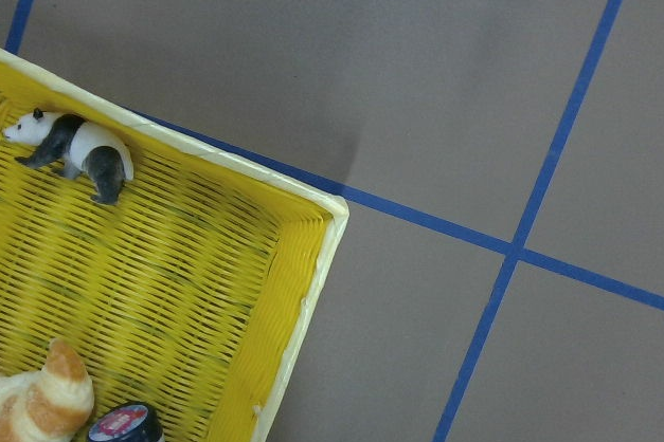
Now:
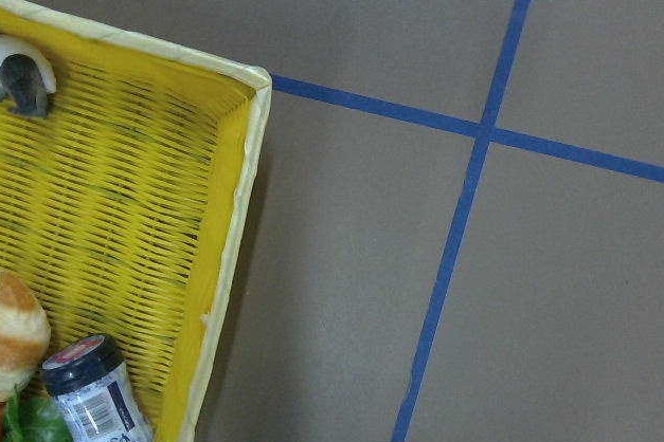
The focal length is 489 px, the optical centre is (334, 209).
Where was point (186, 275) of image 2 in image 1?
[231, 355]
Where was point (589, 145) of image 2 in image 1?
[601, 272]
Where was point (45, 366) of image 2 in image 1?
[92, 436]
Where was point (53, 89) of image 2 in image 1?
[131, 178]
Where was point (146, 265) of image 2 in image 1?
[193, 342]
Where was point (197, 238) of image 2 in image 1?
[245, 322]
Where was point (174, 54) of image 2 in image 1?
[265, 177]
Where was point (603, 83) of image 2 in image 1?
[618, 220]
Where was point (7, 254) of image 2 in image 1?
[58, 318]
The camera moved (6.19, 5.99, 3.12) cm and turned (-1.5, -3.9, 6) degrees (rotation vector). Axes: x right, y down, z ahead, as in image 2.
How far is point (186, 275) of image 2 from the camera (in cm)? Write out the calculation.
In image 1: (231, 355)
Lens distortion: small
Without the rotation = (231, 355) rotated by (1.5, 3.9, -6) degrees = (281, 348)
Parallax in x = 281 - 186 = 95 px
Pixels from centre = 281 - 334 = -53 px
Depth = (focal length * move right - pixels from centre * move ahead) / parallax = (489 * 6.19 - (-53) * 3.12) / 95 = (3026.91 - (-165.36)) / 95 = 3192.27 / 95 = 33.6 cm
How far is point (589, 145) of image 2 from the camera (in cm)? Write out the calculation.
In image 1: (601, 272)
Lens distortion: small
Without the rotation = (601, 272) rotated by (1.5, 3.9, -6) degrees = (650, 230)
Parallax in y = 230 - 145 = 85 px
Pixels from centre = 230 - 209 = 21 px
Depth = (focal length * move down - pixels from centre * move ahead) / parallax = (489 * 5.99 - 21 * 3.12) / 85 = (2929.11 - 65.52) / 85 = 2863.59 / 85 = 33.7 cm
